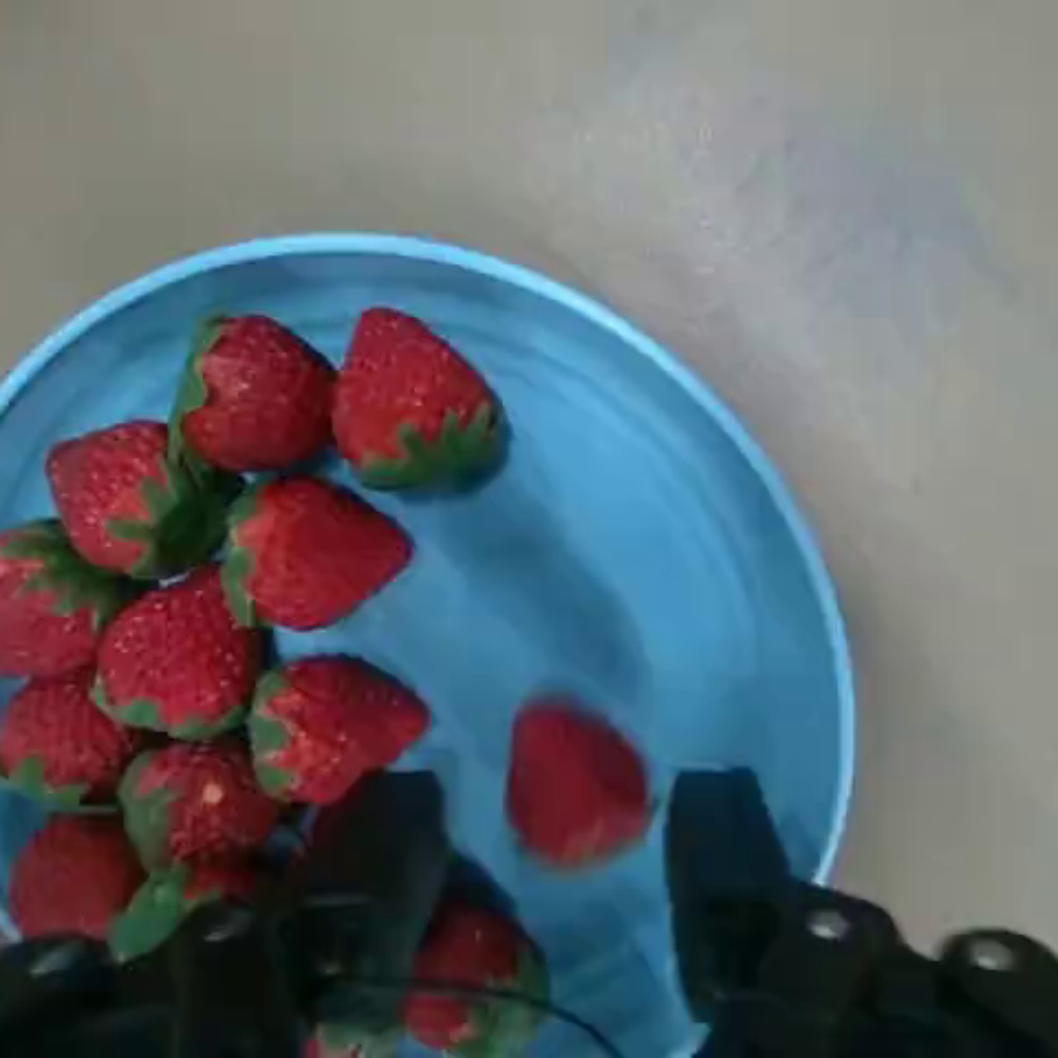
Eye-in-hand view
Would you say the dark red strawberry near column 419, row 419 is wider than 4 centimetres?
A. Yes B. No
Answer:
B
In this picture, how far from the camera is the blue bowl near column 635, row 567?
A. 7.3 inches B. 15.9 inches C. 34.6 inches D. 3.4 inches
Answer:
A
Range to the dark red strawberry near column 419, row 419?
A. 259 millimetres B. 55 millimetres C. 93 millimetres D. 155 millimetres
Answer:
D
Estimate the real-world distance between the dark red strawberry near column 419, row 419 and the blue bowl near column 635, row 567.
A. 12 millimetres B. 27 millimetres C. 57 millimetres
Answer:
C
